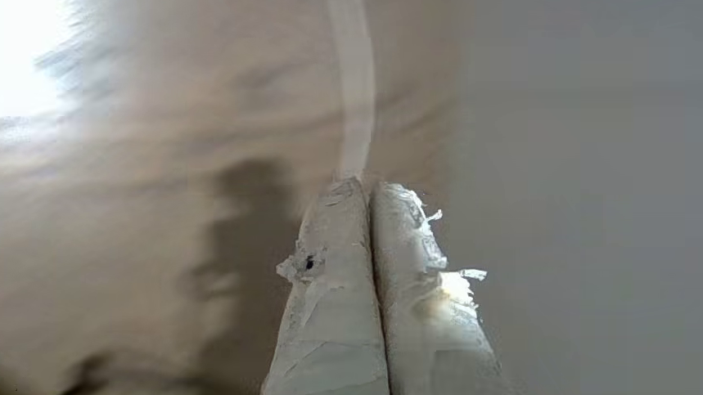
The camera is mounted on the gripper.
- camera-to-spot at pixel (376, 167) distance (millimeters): 614
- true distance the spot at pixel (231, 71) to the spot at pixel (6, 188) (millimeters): 238
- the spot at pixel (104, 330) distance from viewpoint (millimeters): 525
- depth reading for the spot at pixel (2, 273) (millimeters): 476
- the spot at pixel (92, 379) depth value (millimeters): 528
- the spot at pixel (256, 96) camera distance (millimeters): 543
